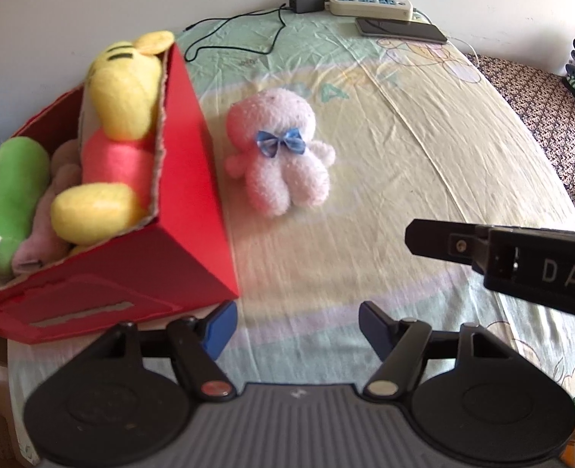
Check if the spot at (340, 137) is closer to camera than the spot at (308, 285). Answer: no
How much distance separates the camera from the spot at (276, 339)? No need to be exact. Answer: ~20 centimeters
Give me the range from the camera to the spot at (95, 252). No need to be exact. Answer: ~11 centimeters
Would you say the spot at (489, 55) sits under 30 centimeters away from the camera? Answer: no
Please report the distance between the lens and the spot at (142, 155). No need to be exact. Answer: ~13 centimeters
